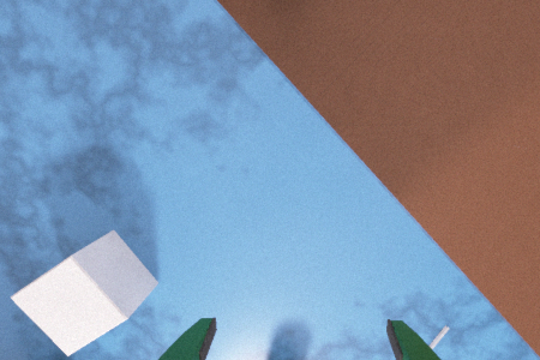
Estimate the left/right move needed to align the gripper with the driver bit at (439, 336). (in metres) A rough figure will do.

right: 0.11

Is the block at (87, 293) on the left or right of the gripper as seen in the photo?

left

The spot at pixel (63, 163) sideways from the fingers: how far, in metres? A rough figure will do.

left: 0.17

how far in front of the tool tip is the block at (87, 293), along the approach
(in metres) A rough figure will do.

0.05

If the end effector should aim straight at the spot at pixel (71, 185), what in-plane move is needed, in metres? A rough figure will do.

left: 0.17 and up: 0.05

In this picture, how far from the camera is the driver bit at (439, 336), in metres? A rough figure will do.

0.29

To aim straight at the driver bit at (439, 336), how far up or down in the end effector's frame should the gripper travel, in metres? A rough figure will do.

down: 0.08

